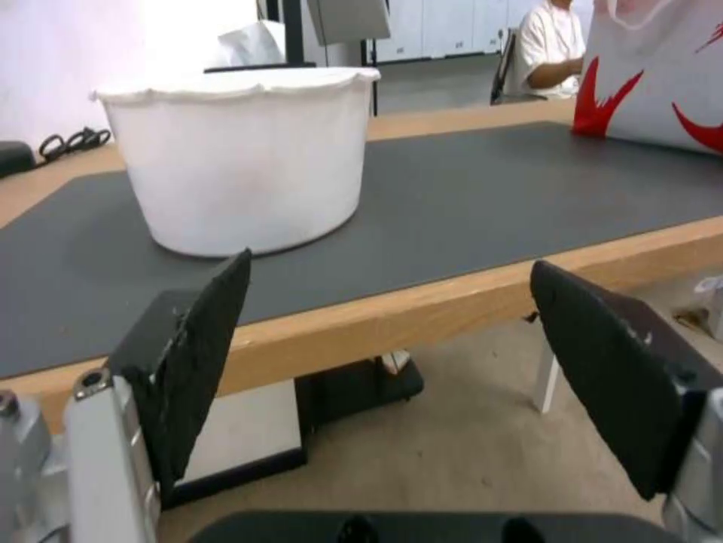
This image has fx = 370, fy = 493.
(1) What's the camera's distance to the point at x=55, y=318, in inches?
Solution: I'd say 9.2 inches.
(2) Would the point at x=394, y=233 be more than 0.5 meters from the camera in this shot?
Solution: no
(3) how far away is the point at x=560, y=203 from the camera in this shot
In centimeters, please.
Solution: It's about 34.8 centimeters away.
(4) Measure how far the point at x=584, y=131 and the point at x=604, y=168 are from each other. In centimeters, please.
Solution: roughly 18.9 centimeters
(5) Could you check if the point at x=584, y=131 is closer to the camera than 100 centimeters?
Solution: yes
